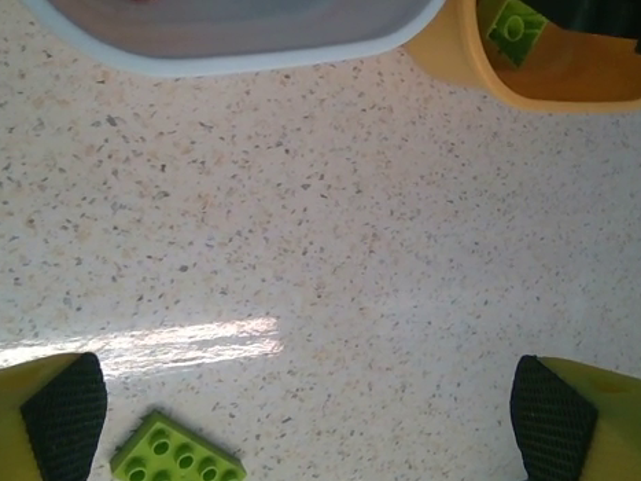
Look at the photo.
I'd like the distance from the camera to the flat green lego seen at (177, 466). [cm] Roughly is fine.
Somewhere near 25 cm.
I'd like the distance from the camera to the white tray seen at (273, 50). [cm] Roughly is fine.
Somewhere near 18 cm.
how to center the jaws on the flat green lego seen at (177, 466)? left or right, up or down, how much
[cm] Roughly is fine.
The offset is 6 cm left and 16 cm down.
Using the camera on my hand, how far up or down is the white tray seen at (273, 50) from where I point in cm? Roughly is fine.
Just 3 cm up.
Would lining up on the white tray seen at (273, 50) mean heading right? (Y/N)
N
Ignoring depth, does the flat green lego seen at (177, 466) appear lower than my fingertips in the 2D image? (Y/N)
Y.
